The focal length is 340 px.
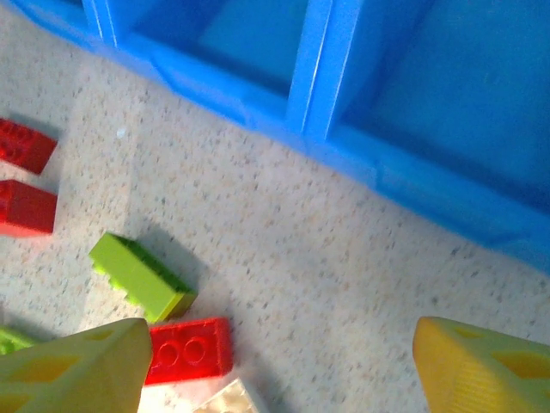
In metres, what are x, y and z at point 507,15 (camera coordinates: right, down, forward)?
(0.159, -0.133, 0.229)

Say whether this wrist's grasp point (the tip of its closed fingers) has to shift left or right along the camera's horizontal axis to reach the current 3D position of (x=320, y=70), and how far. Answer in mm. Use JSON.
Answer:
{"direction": "right", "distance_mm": 18}

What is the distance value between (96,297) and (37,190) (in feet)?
0.297

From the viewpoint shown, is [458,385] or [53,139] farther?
[53,139]

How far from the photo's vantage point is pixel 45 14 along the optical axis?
0.252 meters

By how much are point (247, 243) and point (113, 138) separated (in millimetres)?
141

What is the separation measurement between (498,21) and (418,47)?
0.181 feet

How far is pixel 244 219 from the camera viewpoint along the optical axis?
228mm

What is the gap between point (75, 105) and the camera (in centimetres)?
28.2

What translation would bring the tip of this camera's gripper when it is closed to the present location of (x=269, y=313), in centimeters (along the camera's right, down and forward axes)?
(-0.6, 3.0, 11.6)

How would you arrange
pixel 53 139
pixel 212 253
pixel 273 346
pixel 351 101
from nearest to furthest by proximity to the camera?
1. pixel 351 101
2. pixel 273 346
3. pixel 212 253
4. pixel 53 139

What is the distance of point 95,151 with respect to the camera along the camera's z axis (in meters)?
0.265

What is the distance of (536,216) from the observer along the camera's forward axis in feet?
0.478

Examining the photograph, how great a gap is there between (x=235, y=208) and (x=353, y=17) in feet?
0.455

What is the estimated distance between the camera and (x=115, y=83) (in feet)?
0.921

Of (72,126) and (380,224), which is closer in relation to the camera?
(380,224)

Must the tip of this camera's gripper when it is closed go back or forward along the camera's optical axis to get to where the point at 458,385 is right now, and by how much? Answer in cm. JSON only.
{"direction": "back", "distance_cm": 2.1}

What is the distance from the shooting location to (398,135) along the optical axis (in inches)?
8.74

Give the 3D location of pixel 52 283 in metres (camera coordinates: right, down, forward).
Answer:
(-0.162, 0.053, 0.241)

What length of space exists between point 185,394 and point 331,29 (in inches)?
8.40

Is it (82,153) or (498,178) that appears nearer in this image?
(498,178)

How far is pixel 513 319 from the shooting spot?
185 mm

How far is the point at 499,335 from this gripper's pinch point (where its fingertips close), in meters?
0.053

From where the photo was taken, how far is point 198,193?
9.43 inches

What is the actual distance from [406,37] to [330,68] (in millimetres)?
112

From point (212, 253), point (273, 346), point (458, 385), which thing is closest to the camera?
point (458, 385)

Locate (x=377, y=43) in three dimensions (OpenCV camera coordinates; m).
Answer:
(0.051, -0.084, 0.168)
